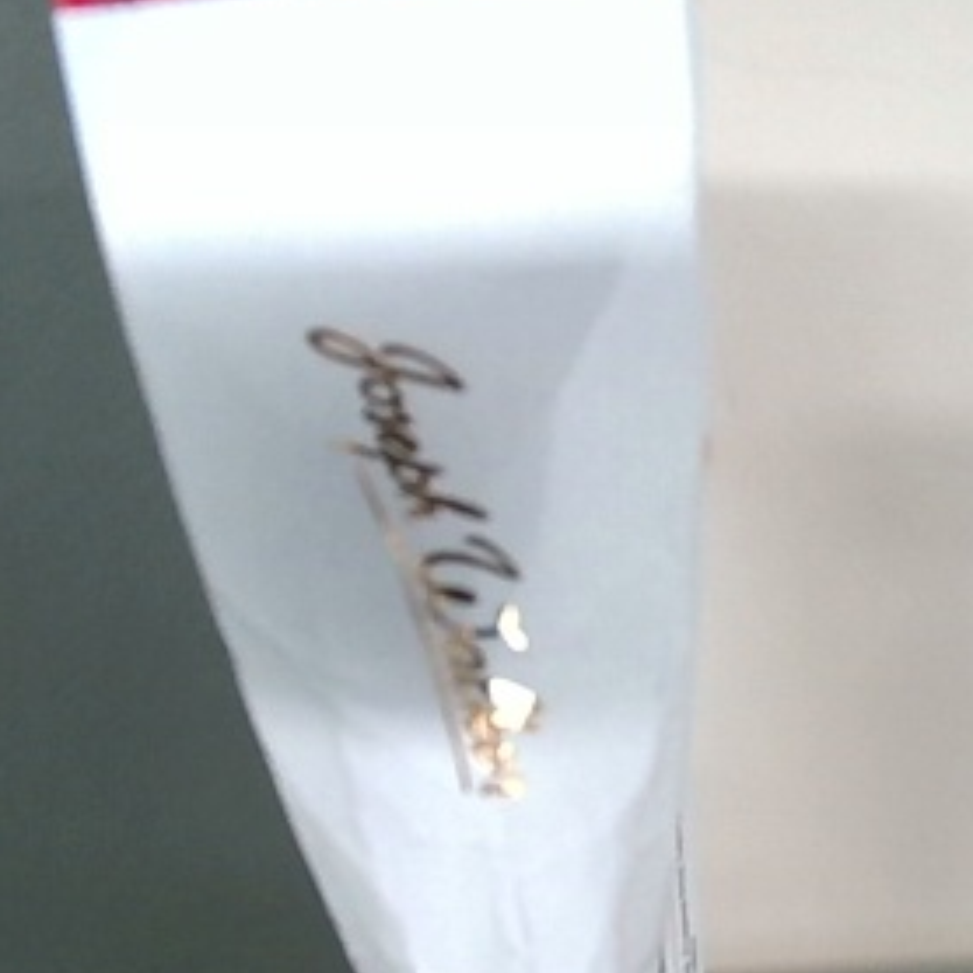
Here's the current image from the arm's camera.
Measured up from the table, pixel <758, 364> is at 0.0 centimetres.
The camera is 31.5 centimetres above the table.
